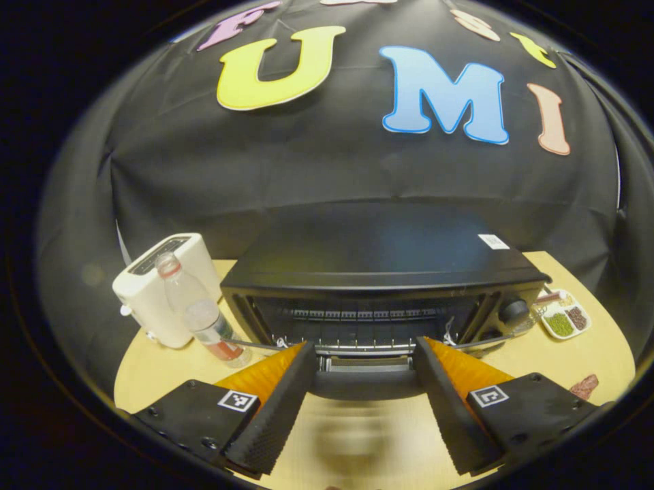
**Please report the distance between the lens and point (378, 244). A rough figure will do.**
9 in.

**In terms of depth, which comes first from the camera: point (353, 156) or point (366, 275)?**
Point (366, 275).

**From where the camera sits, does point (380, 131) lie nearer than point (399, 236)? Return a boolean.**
False

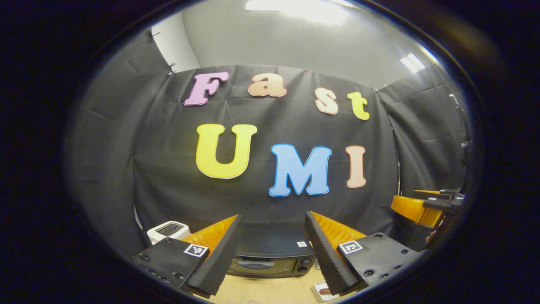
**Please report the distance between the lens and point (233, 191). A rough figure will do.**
27 in.

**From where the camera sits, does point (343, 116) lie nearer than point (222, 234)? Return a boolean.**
False

